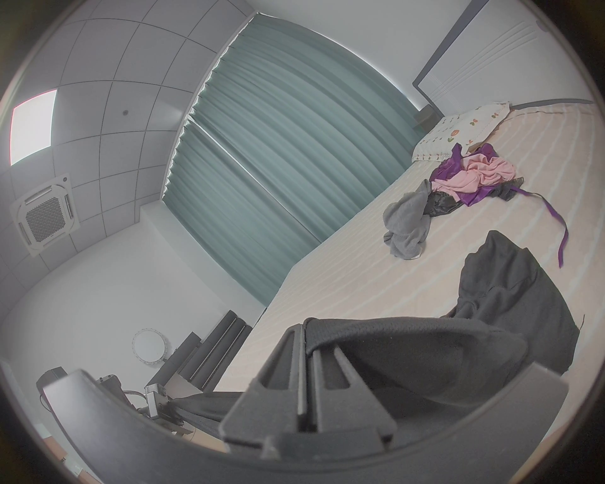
point column 298, row 168 depth estimate:
1.63m
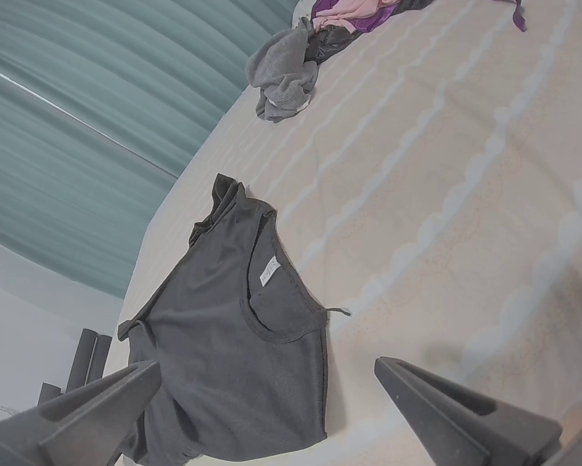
point column 102, row 79 depth estimate:
1.07m
